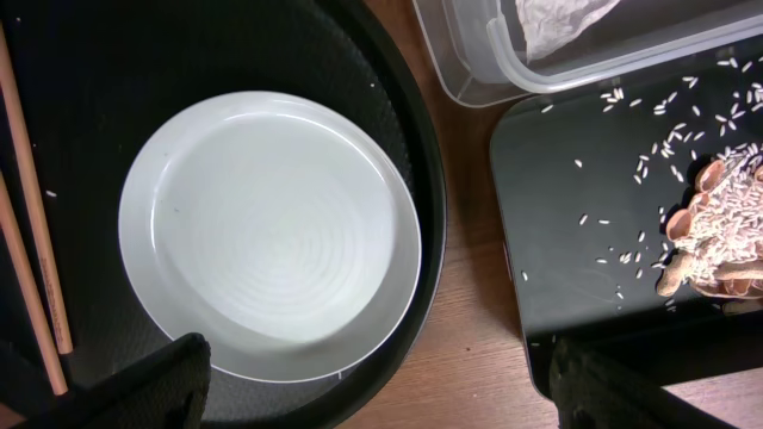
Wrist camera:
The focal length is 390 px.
Q: What's the sideways correction so the jaws line up with the plate near (271, 238)? Answer in a sentence.
A: Compared with the fingertips, the plate near (271, 238) sits off to the side by 71 mm to the left.
Q: What is the projected distance from the fingertips to the plate near (271, 238) along the approach direction? Answer in a sentence.
A: The approach-axis offset between the TCP and the plate near (271, 238) is 152 mm.
